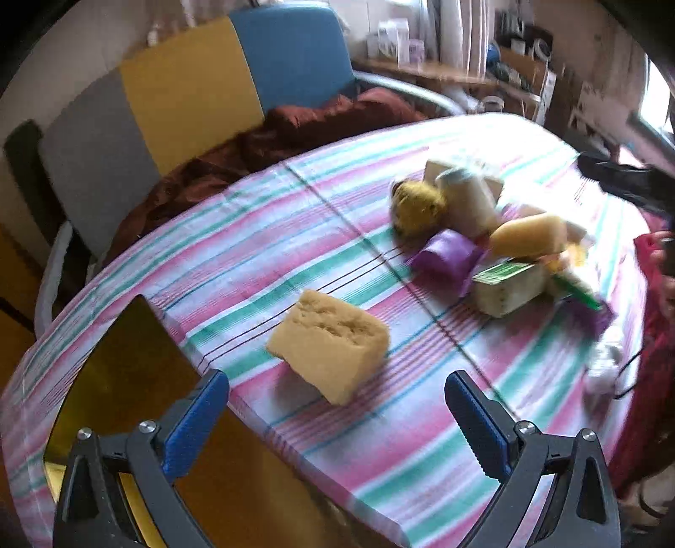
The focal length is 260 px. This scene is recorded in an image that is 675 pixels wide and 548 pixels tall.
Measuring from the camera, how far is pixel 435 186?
0.802 feet

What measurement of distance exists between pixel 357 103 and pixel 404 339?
18.67 inches

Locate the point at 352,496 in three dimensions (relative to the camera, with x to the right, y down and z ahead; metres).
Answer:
(0.011, 0.135, 0.134)

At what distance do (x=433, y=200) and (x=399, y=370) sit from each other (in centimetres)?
15.4

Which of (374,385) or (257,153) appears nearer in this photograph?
(374,385)

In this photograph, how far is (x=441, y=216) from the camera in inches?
8.89

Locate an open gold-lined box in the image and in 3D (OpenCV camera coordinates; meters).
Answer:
[126, 379], at (-0.212, 0.085, 0.188)

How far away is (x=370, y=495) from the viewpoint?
13.4 centimetres

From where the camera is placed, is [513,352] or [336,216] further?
[336,216]

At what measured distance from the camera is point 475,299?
199 millimetres

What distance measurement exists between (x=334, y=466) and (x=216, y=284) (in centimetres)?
19.2

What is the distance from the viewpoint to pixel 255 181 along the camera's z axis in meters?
0.32

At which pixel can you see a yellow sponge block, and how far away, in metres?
(330, 350), 0.157 metres

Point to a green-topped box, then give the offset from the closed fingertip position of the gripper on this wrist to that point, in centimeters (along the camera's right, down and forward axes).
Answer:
(508, 288), offset (13.4, -4.0, 3.8)

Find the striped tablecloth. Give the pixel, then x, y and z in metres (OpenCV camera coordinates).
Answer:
(295, 219), at (-0.043, -0.081, 0.270)

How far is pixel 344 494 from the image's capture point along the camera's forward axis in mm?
136

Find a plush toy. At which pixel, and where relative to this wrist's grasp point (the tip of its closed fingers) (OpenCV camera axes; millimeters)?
(417, 207), offset (76, -116, 91)

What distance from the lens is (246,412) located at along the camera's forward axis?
17.1cm

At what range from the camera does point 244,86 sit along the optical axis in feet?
1.83

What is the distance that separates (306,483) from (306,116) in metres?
0.68

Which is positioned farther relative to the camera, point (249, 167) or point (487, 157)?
point (249, 167)

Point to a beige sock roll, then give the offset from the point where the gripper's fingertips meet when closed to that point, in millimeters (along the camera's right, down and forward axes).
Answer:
[465,197], offset (125, -128, 82)

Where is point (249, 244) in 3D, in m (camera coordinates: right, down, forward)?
(-0.090, -0.053, 0.258)
